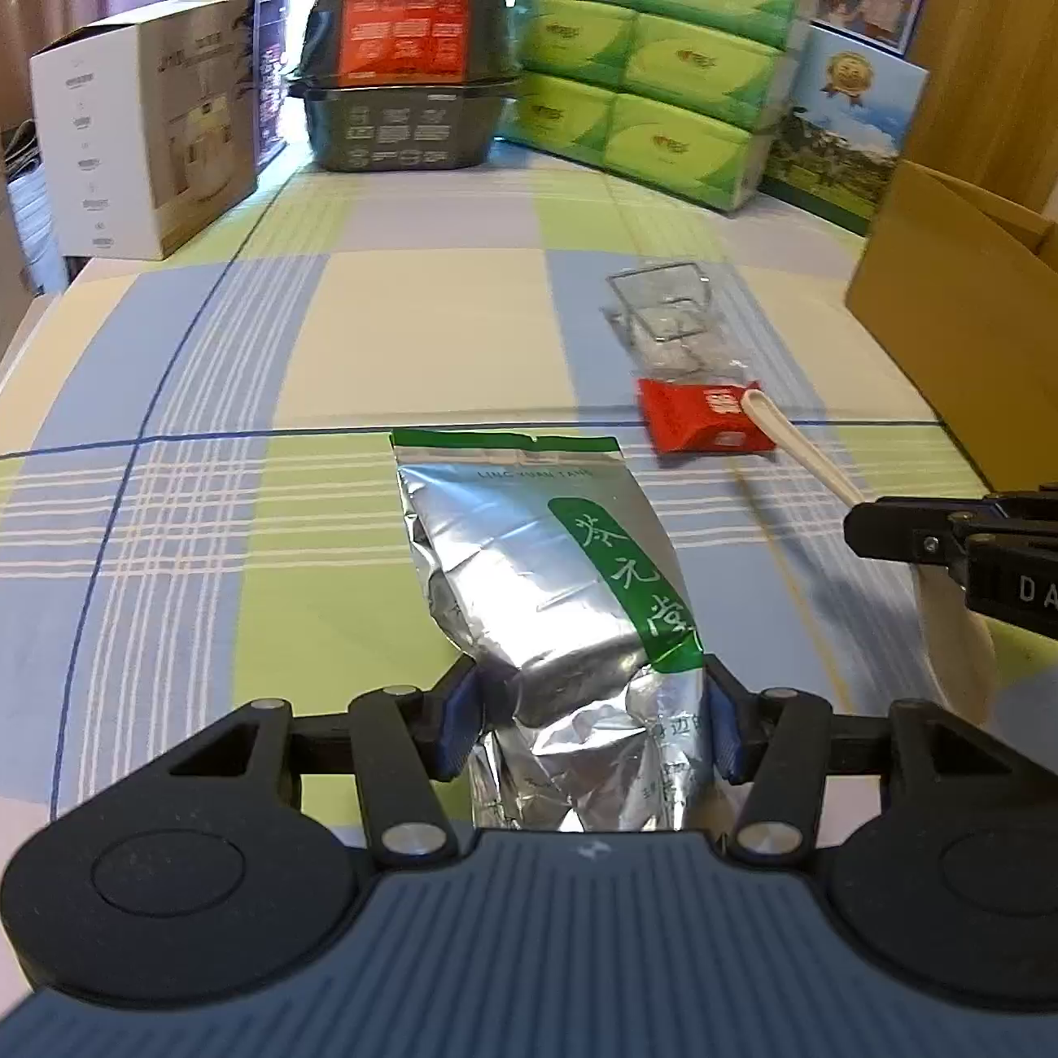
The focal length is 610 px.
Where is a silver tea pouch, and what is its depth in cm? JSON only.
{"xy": [539, 545], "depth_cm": 14.4}
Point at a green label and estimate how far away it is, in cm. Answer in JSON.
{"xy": [666, 626], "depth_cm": 13.6}
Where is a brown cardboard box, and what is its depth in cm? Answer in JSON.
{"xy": [1050, 369], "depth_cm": 25.4}
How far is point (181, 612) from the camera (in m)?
0.184
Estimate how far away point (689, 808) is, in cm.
12.0
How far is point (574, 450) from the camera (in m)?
0.177
